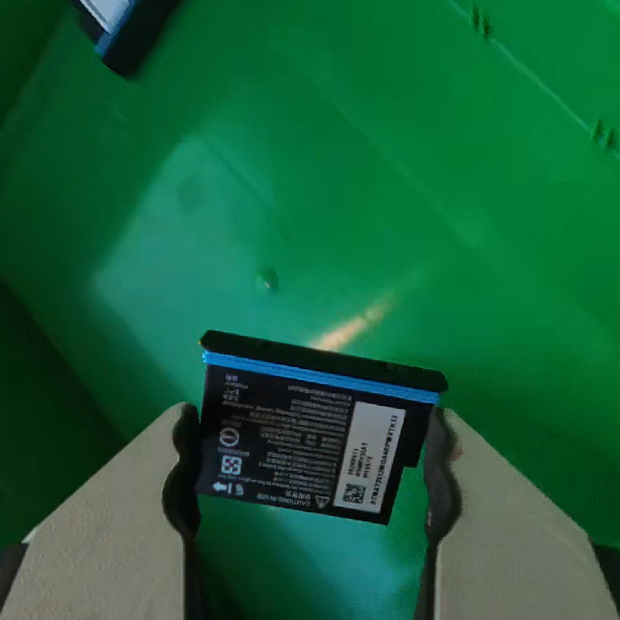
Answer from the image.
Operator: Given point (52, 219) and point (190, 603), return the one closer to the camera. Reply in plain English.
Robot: When point (52, 219) and point (190, 603) are compared by distance to the camera, the closer is point (190, 603).
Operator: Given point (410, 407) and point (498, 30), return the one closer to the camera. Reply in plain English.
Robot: When point (410, 407) and point (498, 30) are compared by distance to the camera, the closer is point (410, 407).
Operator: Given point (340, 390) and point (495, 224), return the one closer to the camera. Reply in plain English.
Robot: When point (340, 390) and point (495, 224) are compared by distance to the camera, the closer is point (340, 390).
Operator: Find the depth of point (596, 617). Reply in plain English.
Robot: The depth of point (596, 617) is 2.8 inches.
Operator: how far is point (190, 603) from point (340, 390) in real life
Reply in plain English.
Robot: The distance from point (340, 390) to point (190, 603) is 2.7 inches.
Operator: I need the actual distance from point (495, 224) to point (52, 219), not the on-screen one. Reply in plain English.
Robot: Straight-line distance, point (495, 224) to point (52, 219): 6.6 inches.
